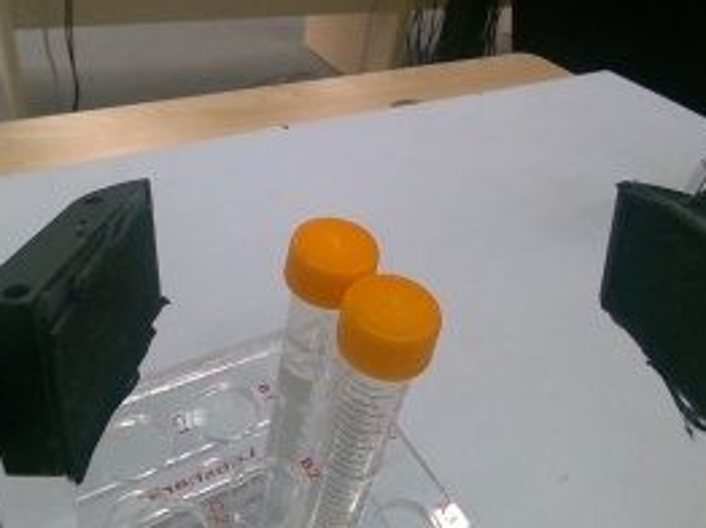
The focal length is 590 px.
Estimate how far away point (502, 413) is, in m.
0.249
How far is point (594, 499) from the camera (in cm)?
22.1
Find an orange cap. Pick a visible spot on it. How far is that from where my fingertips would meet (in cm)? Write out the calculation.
Where the fingertips would meet: pixel (372, 215), depth ≈ 11.2 cm
Orange cap: pixel (389, 311), depth ≈ 11.8 cm
Forward = object depth − fingertip depth = 11.8 − 11.2 = 0.6 cm
Right of the fingertips ≈ 0.4 cm
Down from the fingertips ≈ 2.0 cm
Distance = √(forward² + right² + down²) = √(0.6² + 0.4² + 2.0²) = 2.1 cm
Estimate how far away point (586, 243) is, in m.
0.359
